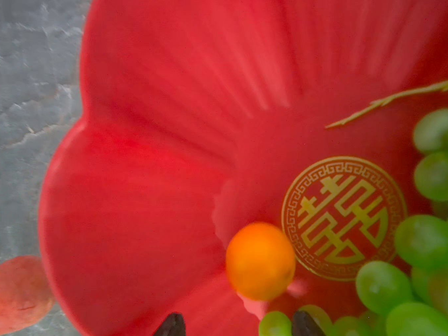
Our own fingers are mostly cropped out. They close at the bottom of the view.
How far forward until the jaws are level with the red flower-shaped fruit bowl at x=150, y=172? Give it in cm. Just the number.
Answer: 4.4
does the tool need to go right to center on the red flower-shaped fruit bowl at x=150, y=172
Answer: no
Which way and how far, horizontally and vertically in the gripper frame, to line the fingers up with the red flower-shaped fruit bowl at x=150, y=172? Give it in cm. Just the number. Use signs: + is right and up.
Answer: (-4.2, 4.8)
